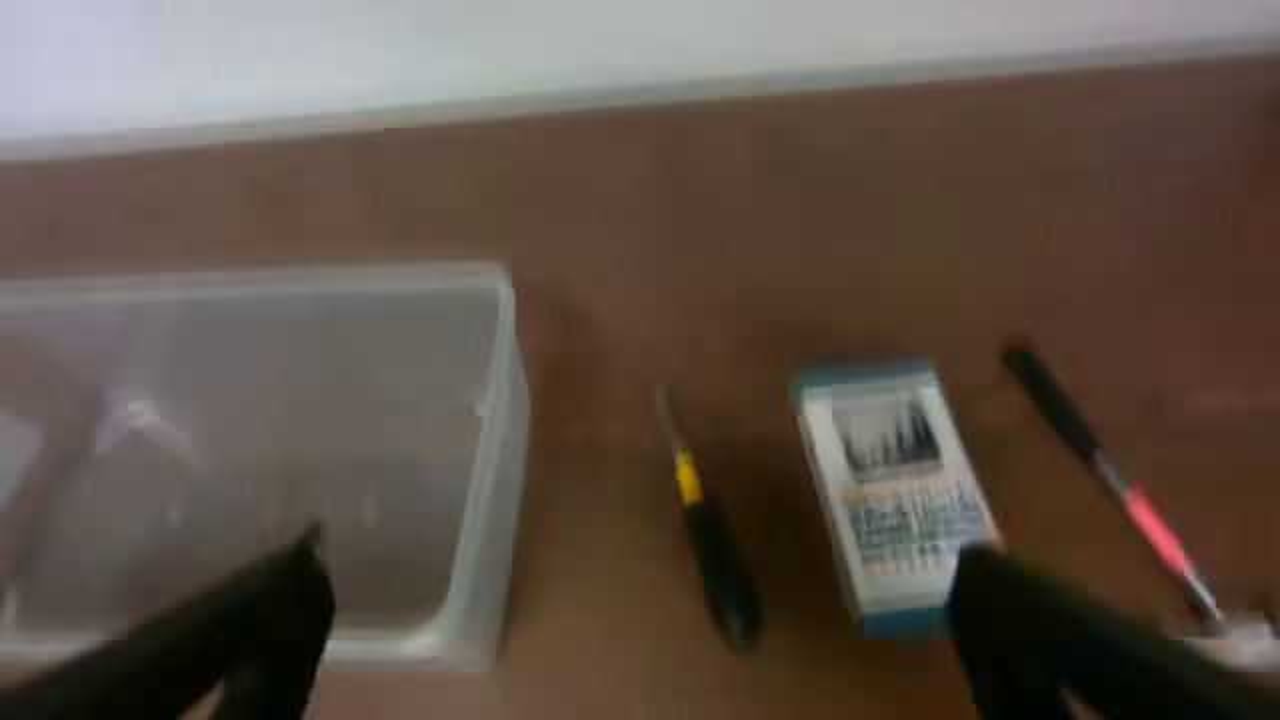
What's the span of the blue-and-white box along its longest direction in centimetres? Leave out the unit. 14.3
Would a 14cm slot accommodate the blue-and-white box widthwise? yes
how far is it the black-and-yellow screwdriver at column 705, row 541 to the hammer at column 1151, row 527
(Unit: centimetres) Leave out the unit. 22.6
